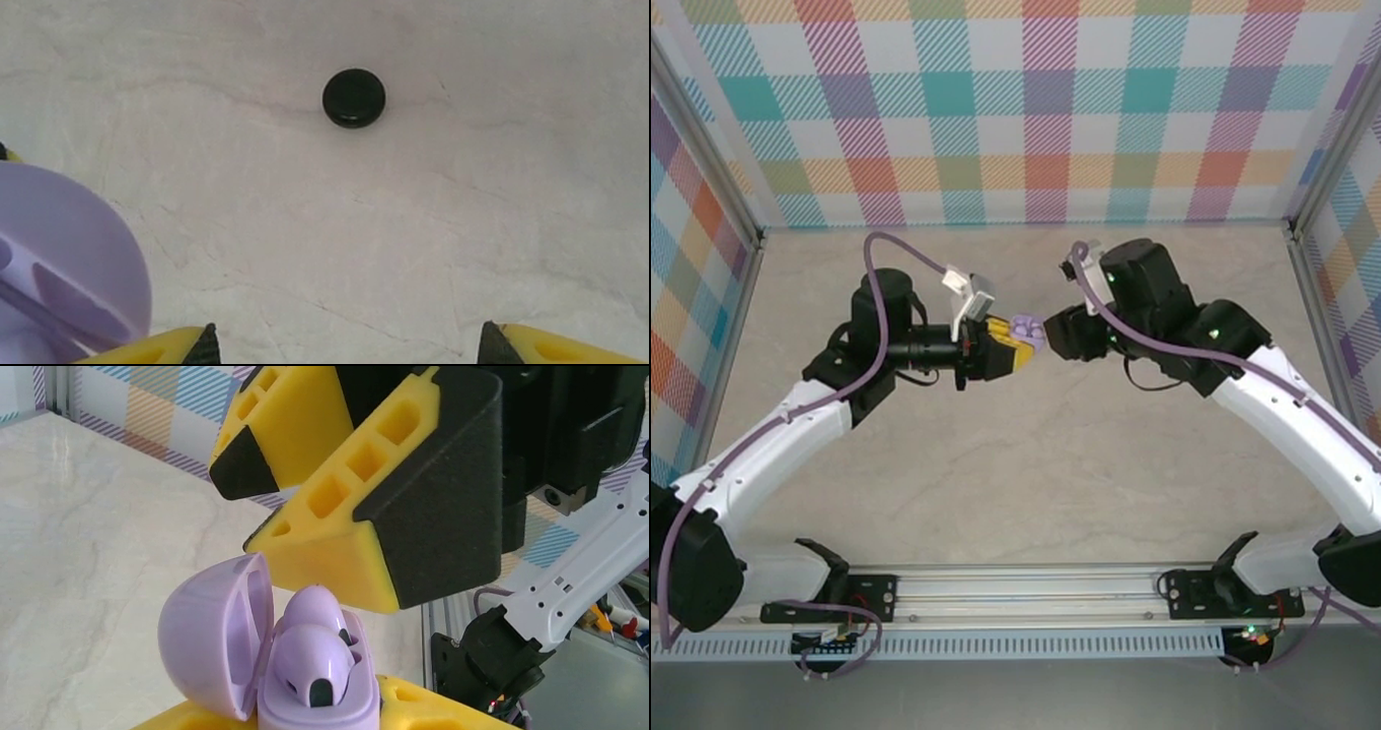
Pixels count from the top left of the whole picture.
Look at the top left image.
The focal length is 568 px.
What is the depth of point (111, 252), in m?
0.089
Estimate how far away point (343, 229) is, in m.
0.413
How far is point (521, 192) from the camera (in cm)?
40.6
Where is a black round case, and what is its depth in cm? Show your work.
Pixel: (354, 97)
Edge pixels: (323, 98), (384, 98)
Apparent size = 384 - 323 = 61 px
Real size: about 4.8 cm
Depth = focal length * real size / apparent size = 568 * 4.8 / 61 = 44.7 cm
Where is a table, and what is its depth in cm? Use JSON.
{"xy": [576, 10], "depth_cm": 46.1}
